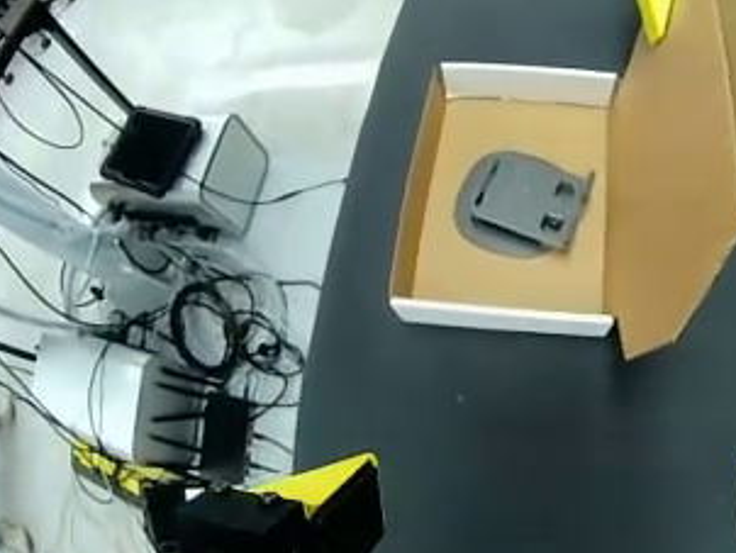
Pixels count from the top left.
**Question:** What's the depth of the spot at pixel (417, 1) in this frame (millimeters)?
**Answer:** 470 millimeters

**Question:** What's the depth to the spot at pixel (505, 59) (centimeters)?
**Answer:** 41.3 centimeters

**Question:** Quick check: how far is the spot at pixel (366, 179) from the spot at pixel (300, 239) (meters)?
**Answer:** 0.787 meters

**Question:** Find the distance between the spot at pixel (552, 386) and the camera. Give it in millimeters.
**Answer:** 319 millimeters

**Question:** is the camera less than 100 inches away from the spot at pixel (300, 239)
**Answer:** yep

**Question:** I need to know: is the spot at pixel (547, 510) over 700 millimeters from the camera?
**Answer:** nope

